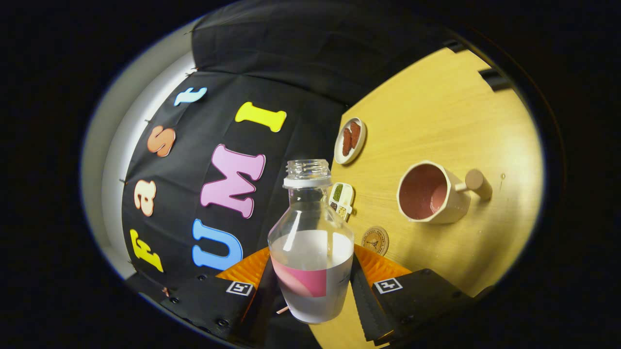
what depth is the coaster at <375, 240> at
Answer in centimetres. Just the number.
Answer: 33.5
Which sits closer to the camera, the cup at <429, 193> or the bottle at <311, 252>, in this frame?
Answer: bottle
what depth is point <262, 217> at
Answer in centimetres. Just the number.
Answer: 70.4
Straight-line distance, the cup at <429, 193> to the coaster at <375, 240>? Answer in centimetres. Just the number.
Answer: 18.7
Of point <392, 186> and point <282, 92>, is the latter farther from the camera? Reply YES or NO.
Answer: YES.
